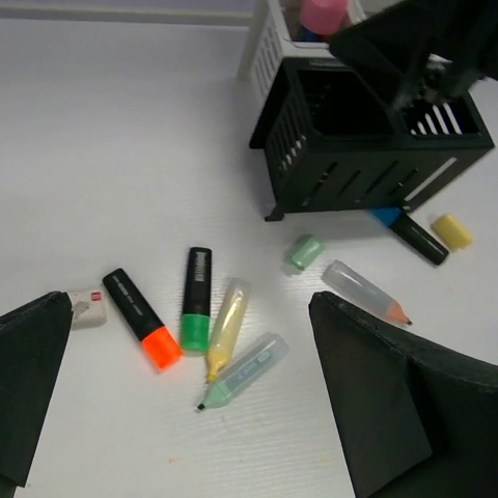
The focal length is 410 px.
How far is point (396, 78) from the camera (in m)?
0.263
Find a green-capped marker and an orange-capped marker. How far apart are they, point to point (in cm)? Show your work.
Green-capped marker: pixel (194, 336), depth ≈ 37.4 cm
Orange-capped marker: pixel (162, 348), depth ≈ 36.5 cm
Offset in the image plane ≈ 3.0 cm
Depth offset = 37.4 - 36.5 = 0.9 cm
Distance = √(offset in the image plane² + depth offset²) = √(3.0² + 0.9²) = 3.1 cm
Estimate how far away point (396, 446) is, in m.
0.085
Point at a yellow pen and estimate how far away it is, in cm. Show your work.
Location: (236, 301)
Opposite edges: (210, 381), (241, 280)
Size in pixels = √((241 - 210)² + (381 - 280)²) = 106 px
Real size ≈ 10.2 cm
Distance from the camera = focal length × real size / size in pixels = 410 × 10.2 / 106 = 39.5 cm
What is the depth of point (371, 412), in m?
0.097
